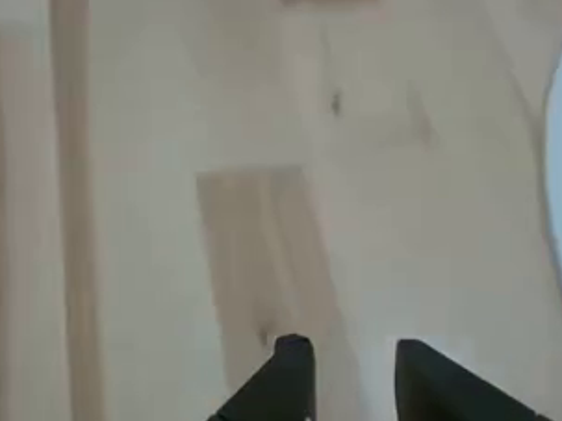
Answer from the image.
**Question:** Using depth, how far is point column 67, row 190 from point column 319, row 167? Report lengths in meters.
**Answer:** Somewhere around 0.083 m.

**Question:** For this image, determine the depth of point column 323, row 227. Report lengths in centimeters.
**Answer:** About 19.8 cm from the camera.

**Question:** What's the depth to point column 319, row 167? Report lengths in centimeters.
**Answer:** Estimated at 21.0 cm.

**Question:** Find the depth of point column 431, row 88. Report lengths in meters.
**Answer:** Maybe 0.233 m.

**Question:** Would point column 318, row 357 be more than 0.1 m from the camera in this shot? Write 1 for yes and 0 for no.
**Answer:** 1

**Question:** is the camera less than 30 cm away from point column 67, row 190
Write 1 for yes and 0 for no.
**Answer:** 1

